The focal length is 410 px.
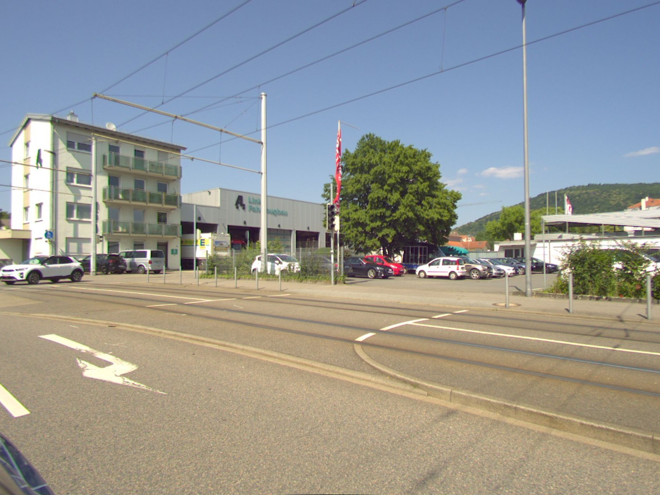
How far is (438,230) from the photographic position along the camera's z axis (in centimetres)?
3654

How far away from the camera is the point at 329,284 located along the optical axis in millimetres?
18433

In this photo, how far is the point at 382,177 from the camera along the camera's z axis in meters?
33.4

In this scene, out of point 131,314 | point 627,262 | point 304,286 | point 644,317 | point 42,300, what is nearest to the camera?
point 644,317

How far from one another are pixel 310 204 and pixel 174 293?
39.7 meters

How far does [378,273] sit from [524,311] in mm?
16018

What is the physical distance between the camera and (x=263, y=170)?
2171cm

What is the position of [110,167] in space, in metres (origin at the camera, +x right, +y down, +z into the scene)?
(-18.31, -6.49, 34.47)

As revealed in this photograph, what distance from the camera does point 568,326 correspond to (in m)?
7.97

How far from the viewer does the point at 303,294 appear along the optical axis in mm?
15656

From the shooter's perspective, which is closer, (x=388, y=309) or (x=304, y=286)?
(x=388, y=309)

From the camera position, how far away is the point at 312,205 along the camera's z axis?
184 feet

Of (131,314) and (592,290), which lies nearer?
(131,314)

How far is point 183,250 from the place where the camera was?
140 ft

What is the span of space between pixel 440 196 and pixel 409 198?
12.1 feet

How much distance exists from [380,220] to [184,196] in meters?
26.0

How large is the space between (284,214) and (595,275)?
4239 cm

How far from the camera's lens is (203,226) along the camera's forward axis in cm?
4628

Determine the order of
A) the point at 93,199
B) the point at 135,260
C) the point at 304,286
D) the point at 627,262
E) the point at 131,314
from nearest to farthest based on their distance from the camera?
the point at 131,314 < the point at 627,262 < the point at 304,286 < the point at 93,199 < the point at 135,260

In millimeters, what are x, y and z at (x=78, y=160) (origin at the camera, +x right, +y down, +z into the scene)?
(-20504, -6891, 33644)

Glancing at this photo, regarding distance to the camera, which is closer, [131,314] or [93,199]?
[131,314]

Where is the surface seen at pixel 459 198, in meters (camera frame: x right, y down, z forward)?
(11.19, -4.13, 35.30)

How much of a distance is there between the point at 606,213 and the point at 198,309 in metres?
73.8
